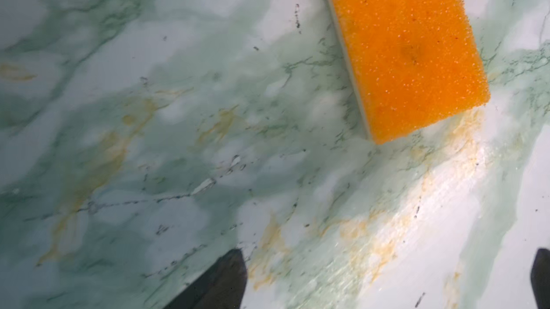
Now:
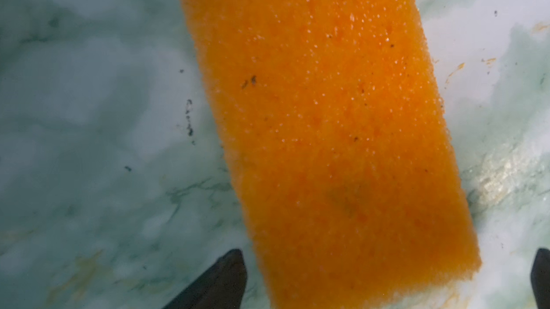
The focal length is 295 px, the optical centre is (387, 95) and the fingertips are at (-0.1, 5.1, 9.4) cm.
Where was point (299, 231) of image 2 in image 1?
[385, 71]
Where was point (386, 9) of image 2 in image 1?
out of view
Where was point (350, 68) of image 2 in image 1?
out of view
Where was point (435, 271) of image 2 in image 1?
[464, 101]
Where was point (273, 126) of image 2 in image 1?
[369, 6]
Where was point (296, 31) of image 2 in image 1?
out of view
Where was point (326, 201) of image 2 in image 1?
[400, 53]
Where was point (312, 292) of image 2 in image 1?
[394, 110]
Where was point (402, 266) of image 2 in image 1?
[446, 96]
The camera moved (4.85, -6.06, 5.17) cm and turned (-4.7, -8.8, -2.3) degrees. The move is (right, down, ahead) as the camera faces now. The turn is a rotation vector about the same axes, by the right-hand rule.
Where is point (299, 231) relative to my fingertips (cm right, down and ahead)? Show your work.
Same point in image 1: (385, 71)
Lens distortion: small
With the camera's turn undone = (385, 71) rotated by (4.7, 8.8, 2.3) degrees = (432, 47)
Disparity in y = 47 - 231 = -184 px
Pixels from centre = 47 - 95 = -48 px
Depth = (focal length × move down - pixels from centre × move ahead) / disparity = (295 × (-6.06) - (-48) × 5.17) / (-184) = (-1787.7 - (-248.16)) / (-184) = -1539.54 / (-184) = 8.4 cm
Right of the camera ≈ -2.5 cm
Down from the camera ≈ 3.6 cm
Offset = (right, down, depth) - fingertips = (-2.5, 3.6, 8.4) - (-0.1, 5.1, 9.4) = (-2.4, -1.5, -1.0) cm
Between the fingers? maybe
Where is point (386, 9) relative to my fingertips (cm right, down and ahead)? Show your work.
Same point in image 1: out of view, so can't triangulate
Depth by eye ≈ 9.1 cm
Right of the camera = (x - centre x) × depth / focal length = (386 - 387) × 9.1 / 295 = 0.0 cm
Down from the camera = (y - centre y) × depth / focal length = (9 - 95) × 9.1 / 295 = -2.7 cm
Offset = (right, down, depth) - fingertips = (0.0, -2.7, 9.1) - (-0.1, 5.1, 9.4) = (0.1, -7.8, -0.3) cm
Between the fingers? no
